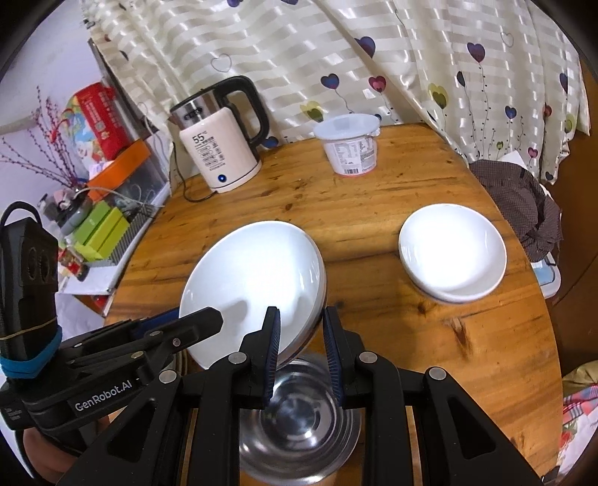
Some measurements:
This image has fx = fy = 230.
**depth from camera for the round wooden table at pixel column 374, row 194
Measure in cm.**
34.0 centimeters.

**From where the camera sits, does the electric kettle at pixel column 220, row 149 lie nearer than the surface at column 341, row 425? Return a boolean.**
False

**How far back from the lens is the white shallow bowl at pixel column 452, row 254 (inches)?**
8.1 inches.

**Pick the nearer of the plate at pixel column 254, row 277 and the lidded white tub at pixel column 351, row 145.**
The plate.

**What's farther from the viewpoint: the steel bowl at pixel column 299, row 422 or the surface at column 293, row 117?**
The surface at column 293, row 117.

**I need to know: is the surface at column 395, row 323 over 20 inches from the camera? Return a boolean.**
False

